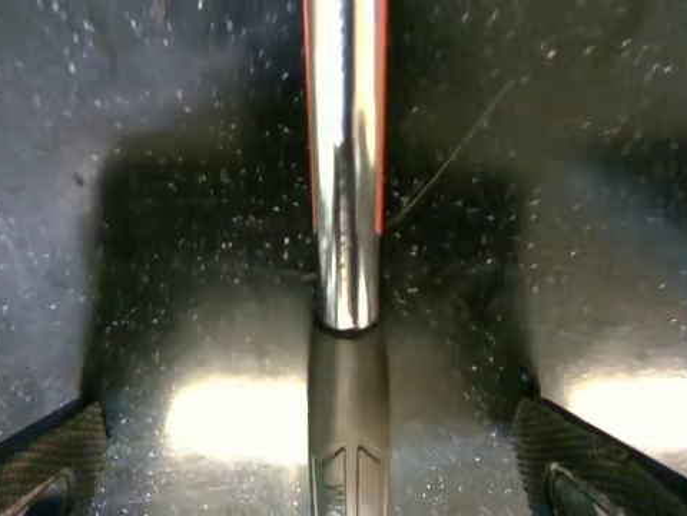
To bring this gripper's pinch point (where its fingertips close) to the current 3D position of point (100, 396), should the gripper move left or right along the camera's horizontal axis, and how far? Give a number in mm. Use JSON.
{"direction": "left", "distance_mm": 41}

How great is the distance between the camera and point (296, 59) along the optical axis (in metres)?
0.067

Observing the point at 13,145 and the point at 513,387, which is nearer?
the point at 13,145

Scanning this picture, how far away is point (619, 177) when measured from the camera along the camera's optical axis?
0.077 metres

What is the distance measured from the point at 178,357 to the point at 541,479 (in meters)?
0.064

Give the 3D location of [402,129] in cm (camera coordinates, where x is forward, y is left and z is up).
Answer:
(7.2, -0.9, 1.9)

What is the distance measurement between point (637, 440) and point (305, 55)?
101 millimetres

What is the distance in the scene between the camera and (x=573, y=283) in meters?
0.085

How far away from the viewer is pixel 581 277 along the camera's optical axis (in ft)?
0.277

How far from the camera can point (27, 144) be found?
0.069m

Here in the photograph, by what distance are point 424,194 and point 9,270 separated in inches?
2.84

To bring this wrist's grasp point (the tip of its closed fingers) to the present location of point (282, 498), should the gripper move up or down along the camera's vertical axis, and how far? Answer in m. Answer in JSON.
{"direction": "down", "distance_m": 0.023}

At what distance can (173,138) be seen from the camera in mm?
70

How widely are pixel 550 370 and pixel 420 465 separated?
34 millimetres

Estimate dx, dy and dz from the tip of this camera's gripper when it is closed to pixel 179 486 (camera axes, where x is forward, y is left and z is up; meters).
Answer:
(0.002, 0.030, -0.020)

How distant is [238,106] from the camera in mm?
69

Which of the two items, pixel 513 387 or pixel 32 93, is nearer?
pixel 32 93

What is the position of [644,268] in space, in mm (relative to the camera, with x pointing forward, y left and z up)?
(85, -52, -2)

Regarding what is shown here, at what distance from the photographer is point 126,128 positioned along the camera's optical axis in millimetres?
69

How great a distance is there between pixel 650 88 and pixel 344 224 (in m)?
0.049

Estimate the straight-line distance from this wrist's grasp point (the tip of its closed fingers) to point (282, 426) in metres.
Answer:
0.007

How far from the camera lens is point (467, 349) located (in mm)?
90

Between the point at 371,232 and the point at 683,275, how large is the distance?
0.184 feet

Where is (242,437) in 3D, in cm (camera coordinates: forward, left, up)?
(9.6, 2.1, -3.8)
